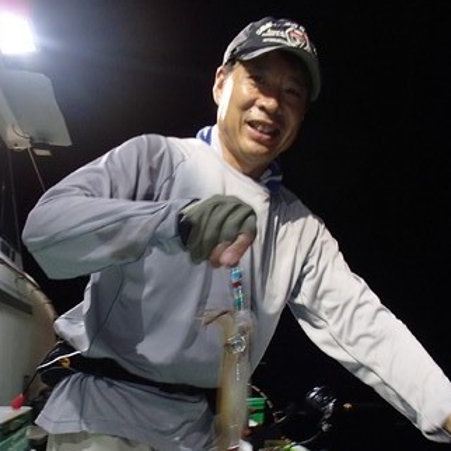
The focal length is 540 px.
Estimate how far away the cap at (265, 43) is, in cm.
98.5
